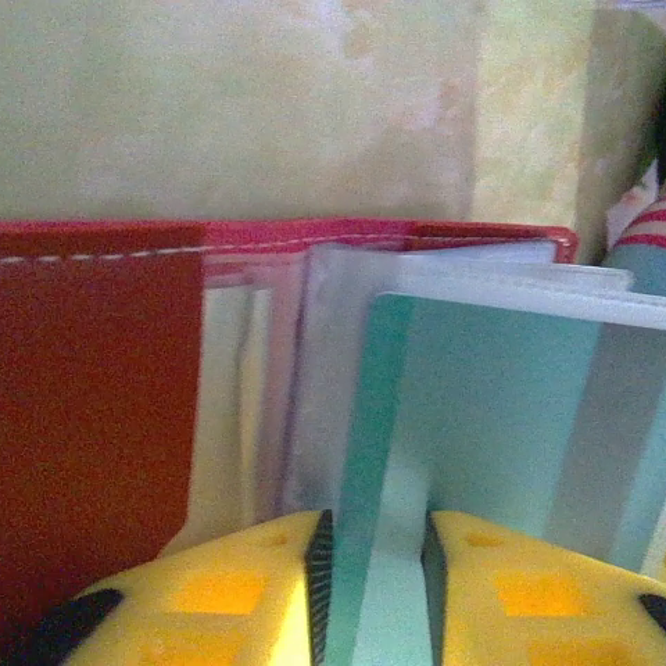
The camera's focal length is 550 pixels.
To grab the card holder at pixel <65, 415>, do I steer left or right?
left
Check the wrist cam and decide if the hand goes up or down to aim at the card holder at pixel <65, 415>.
up
